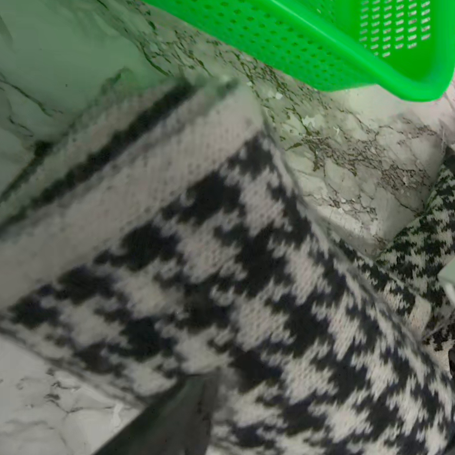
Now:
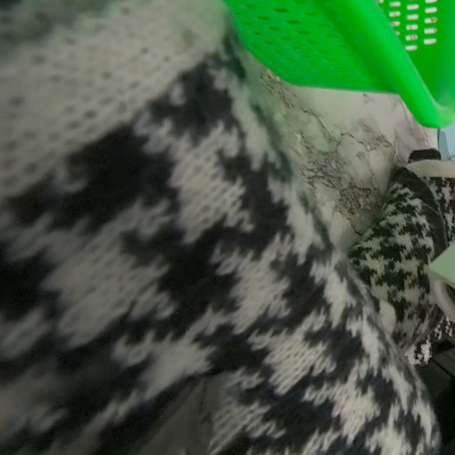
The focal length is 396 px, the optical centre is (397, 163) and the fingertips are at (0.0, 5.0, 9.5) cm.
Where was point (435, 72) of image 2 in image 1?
[428, 62]
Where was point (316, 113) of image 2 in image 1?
[352, 112]
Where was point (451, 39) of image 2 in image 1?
[442, 32]
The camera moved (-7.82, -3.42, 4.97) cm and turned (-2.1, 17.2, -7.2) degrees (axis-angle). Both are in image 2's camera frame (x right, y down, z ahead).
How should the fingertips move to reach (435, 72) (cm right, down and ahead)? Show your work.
In image 1: (428, 62)
Lens distortion: small
Corrected for the turn = (428, 62) rotated by (2.1, -17.2, 7.2) degrees = (322, 42)
Disparity in x = 322 - 435 = -113 px
Pixels from centre = 322 - 397 = -75 px
Depth = (focal length * move right - pixels from centre * move ahead) / disparity = (396 * (-7.82) - (-75) * 4.97) / (-113) = (-3096.72 - (-372.75)) / (-113) = -2723.97 / (-113) = 24.1 cm
Right of the camera ~ 2.3 cm
Down from the camera ~ -5.2 cm
From the fingertips = (right, down, depth) - fingertips = (2.3, -5.2, 24.1) - (0.0, 5.0, 9.5) = (2.3, -10.2, 14.6) cm
Is that point where the fingertips would close? no
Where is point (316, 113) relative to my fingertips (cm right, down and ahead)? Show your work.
In image 1: (352, 112)
Lens distortion: small
Corrected for the turn = (352, 112) rotated by (2.1, -17.2, 7.2) degrees = (232, 79)
Disparity in x = 232 - 316 = -84 px
Pixels from centre = 232 - 397 = -165 px
Depth = (focal length * move right - pixels from centre * move ahead) / disparity = (396 * (-7.82) - (-165) * 4.97) / (-84) = (-3096.72 - (-820.05)) / (-84) = -2276.67 / (-84) = 27.1 cm
Right of the camera ~ -5.6 cm
Down from the camera ~ -3.2 cm
From the fingertips = (right, down, depth) - fingertips = (-5.6, -3.2, 27.1) - (0.0, 5.0, 9.5) = (-5.6, -8.2, 17.6) cm
Is that point where the fingertips would close? no
